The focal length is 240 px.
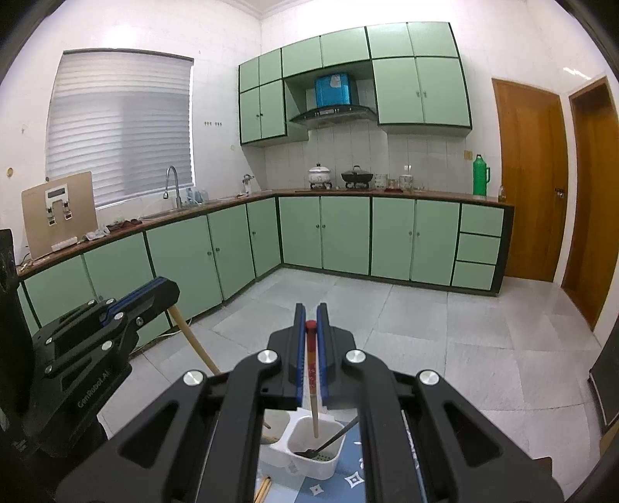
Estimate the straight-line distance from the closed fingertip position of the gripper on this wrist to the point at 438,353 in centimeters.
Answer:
134.8

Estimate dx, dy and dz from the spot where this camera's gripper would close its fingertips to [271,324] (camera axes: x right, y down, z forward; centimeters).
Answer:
(-26.6, 45.1, 141.8)

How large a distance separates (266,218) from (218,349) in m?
1.305

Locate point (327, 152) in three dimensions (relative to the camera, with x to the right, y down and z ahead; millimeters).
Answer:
(191, -1103, 2433)

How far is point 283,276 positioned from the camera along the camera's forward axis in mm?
2296

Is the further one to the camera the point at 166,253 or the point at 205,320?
the point at 205,320

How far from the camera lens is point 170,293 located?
0.144 meters

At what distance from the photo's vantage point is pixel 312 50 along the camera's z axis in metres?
1.665

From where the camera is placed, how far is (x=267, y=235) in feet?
7.320

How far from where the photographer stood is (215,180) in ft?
7.285

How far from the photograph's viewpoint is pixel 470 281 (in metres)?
1.622

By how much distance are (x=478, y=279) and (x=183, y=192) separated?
2.658 metres

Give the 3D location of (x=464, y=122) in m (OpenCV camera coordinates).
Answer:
(1.191, -1.007, 1.335)

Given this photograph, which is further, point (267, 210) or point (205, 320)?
point (267, 210)

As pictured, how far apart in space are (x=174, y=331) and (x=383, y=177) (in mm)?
2034

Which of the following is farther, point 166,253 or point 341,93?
point 341,93

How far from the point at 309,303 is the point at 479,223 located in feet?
4.823

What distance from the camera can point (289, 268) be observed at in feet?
8.130

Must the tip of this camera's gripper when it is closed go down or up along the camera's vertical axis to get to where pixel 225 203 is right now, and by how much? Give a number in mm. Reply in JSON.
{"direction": "up", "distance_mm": 416}

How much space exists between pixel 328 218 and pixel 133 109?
202.4 cm

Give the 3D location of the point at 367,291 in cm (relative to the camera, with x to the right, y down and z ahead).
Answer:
(47.0, 32.2, 190.8)

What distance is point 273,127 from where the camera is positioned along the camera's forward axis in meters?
2.162

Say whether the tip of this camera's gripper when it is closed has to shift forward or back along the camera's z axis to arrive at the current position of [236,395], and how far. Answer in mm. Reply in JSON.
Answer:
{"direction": "back", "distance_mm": 72}

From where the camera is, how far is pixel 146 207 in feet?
5.238

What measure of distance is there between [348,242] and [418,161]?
107.1 centimetres
